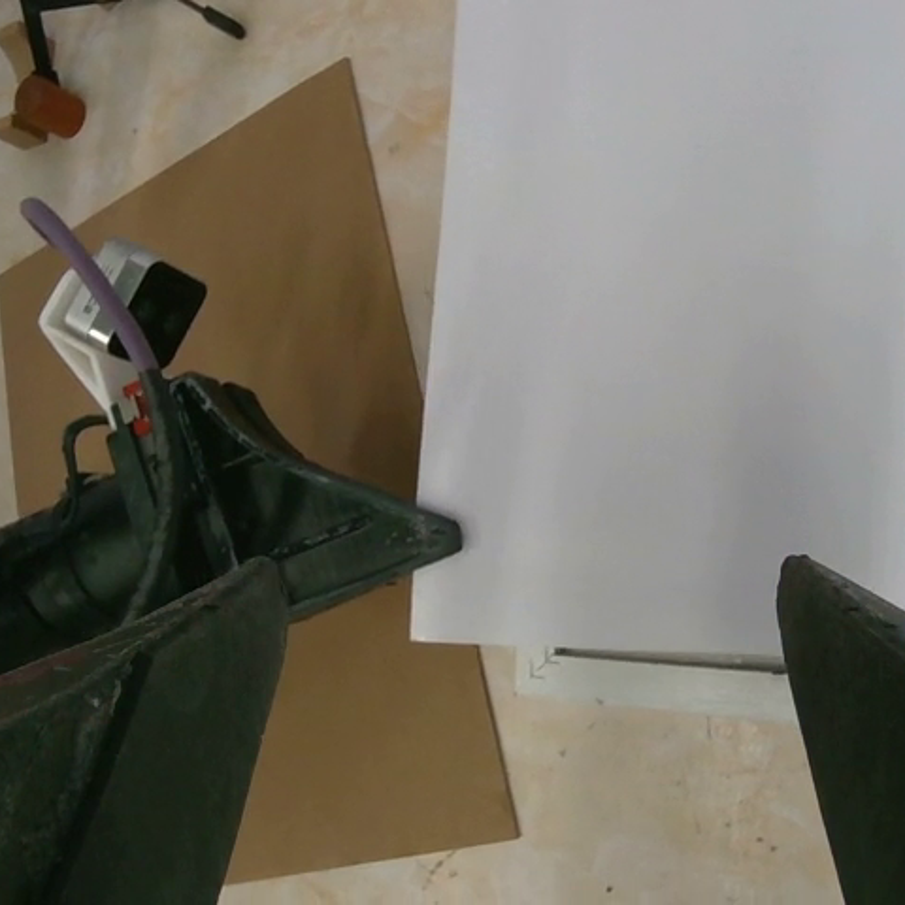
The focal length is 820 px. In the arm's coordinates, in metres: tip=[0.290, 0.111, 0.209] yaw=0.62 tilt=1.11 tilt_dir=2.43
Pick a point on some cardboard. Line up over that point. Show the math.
Cardboard: pixel (378, 781)
Going straight down, the gripper lands at: (728, 592)
Error right in the picture: about -0.175 m
Error up in the picture: about -0.087 m
Picture right, in the arm's axes = (cos(yaw), sin(yaw)) = (cos(0.62), sin(0.62)) = (0.814, 0.581)
Picture up, in the arm's axes = (-sin(yaw), cos(yaw)) = (-0.581, 0.814)
Move = error right * picture right + error up * picture up = -0.175 * (0.814, 0.581) + (-0.087) * (-0.581, 0.814) = (-0.092, -0.172) m
Goal = tip + move = (0.290, 0.111) + (-0.092, -0.172) = (0.198, -0.061) m
Distance to move = sqrt((-0.092)^2 + (-0.172)^2) = 0.195 m
Lined up already (within 0.02 m)? 0.195 >= 0.02, so no
